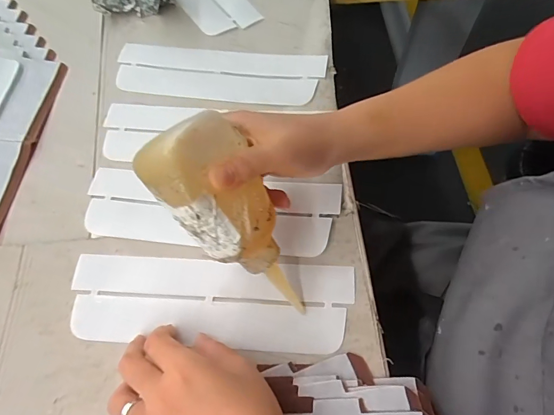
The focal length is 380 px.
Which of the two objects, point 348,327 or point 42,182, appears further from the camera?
point 42,182

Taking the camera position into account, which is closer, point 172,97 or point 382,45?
point 172,97

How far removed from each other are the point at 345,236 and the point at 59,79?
1.158ft

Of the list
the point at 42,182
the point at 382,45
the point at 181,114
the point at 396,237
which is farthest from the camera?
the point at 382,45

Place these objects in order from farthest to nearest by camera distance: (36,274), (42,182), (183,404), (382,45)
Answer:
(382,45)
(42,182)
(36,274)
(183,404)

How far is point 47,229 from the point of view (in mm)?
343

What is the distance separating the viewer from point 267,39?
1.441 ft

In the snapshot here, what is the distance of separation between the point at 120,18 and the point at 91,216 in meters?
0.258

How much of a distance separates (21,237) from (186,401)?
0.743ft

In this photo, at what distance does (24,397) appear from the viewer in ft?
0.932

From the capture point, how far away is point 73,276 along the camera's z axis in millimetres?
326

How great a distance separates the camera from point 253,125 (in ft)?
0.897

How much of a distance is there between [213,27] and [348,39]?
1136 millimetres

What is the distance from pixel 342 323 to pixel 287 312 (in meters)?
0.043

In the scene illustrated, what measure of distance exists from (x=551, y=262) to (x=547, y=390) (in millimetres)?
59

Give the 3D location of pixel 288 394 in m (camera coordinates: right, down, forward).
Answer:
(0.008, 0.129, 0.264)

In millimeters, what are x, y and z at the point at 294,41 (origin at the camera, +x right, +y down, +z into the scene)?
(20, -188, 439)

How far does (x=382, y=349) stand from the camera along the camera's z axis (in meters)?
0.283

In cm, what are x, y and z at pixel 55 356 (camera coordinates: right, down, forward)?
(-16.9, 11.4, 29.7)

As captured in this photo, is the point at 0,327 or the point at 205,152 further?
the point at 0,327

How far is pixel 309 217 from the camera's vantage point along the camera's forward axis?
1.081 ft

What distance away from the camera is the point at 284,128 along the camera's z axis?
0.269m

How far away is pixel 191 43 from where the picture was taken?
446 mm
